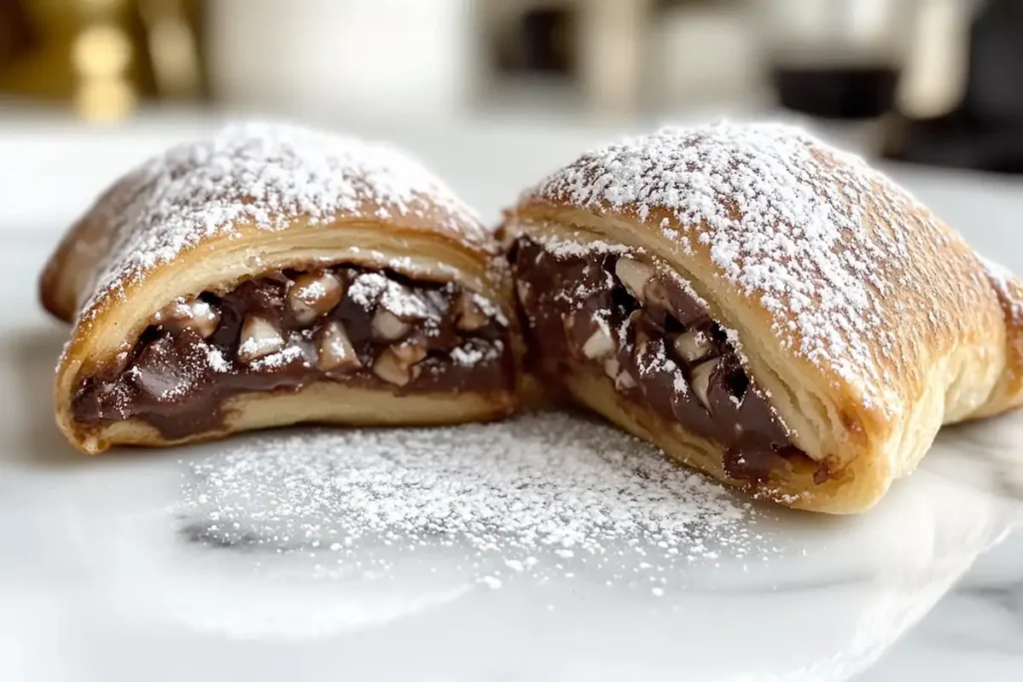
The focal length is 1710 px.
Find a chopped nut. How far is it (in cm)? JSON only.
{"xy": [189, 317], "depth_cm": 28.6}
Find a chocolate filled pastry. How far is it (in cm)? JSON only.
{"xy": [279, 297], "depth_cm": 29.3}
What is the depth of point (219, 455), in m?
0.283
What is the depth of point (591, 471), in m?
0.277
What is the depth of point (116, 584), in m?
0.242
